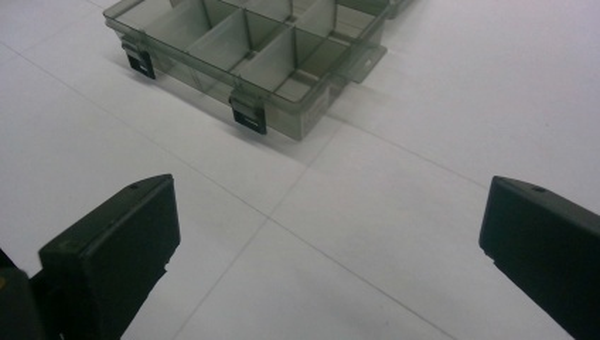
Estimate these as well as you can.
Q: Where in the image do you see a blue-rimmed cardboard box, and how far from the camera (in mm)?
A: Can't see any blue-rimmed cardboard box.
Q: depth of the box at pixel 244,48
A: 263 mm.
Q: what is distance between the surface at 79,142 and the surface at 464,153
A: 280 mm.
